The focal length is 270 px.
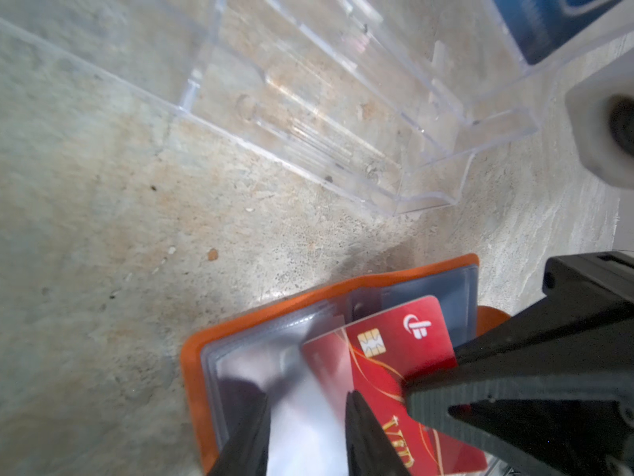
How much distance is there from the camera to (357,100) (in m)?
0.116

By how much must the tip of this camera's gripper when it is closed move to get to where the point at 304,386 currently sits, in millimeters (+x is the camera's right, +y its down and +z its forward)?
(-1, 3, 19)

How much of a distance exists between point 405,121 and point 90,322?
14.5cm

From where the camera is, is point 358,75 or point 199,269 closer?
point 199,269

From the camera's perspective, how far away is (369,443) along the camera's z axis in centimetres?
6.5

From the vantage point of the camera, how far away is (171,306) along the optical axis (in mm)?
80

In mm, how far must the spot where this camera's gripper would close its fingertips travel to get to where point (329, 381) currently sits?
25

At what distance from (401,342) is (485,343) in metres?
0.035

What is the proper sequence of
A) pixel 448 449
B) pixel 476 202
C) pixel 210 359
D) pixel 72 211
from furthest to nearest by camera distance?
1. pixel 476 202
2. pixel 448 449
3. pixel 210 359
4. pixel 72 211

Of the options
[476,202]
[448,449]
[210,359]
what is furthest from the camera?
[476,202]

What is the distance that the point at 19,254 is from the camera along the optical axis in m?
0.060

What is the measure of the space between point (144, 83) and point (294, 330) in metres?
0.089

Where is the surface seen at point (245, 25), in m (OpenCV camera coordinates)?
(-0.023, -0.063, 0.087)

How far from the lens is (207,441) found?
0.290 ft

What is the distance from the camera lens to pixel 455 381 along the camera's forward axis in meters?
0.101

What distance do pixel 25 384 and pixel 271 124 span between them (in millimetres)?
97

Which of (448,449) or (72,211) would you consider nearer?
(72,211)

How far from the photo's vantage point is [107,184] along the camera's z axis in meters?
0.069

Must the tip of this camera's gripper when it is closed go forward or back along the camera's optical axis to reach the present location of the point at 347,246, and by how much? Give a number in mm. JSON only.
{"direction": "forward", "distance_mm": 29}

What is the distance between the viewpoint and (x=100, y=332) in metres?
0.070

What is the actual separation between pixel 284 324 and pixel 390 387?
5.4 cm

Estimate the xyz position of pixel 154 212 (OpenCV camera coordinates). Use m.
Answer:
(-0.048, -0.007, 0.076)

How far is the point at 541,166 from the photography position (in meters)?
0.243

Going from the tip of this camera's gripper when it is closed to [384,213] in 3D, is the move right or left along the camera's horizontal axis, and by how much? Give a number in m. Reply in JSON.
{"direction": "right", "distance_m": 0.037}

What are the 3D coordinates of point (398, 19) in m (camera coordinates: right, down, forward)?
(0.036, -0.091, 0.126)

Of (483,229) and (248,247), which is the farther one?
(483,229)
